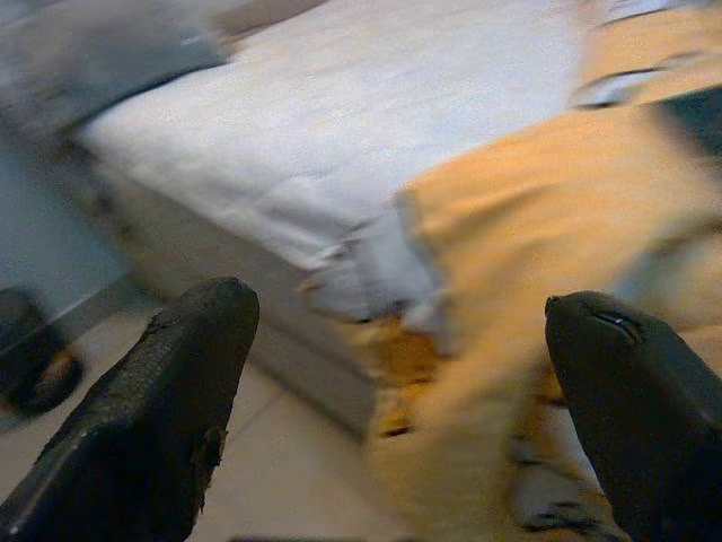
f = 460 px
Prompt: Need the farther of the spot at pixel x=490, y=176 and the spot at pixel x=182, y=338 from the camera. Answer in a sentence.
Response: Out of the spot at pixel x=490, y=176 and the spot at pixel x=182, y=338, the one further from the camera is the spot at pixel x=490, y=176.

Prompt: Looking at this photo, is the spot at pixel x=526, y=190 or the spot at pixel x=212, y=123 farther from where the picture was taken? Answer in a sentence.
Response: Of the spot at pixel x=526, y=190 and the spot at pixel x=212, y=123, the more remote from the camera is the spot at pixel x=212, y=123.

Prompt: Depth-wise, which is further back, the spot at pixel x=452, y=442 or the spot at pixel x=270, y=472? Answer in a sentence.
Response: Between the spot at pixel x=452, y=442 and the spot at pixel x=270, y=472, the object deeper in the scene is the spot at pixel x=270, y=472.

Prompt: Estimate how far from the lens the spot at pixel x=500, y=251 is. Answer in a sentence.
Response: The spot at pixel x=500, y=251 is at a depth of 35.2 centimetres.

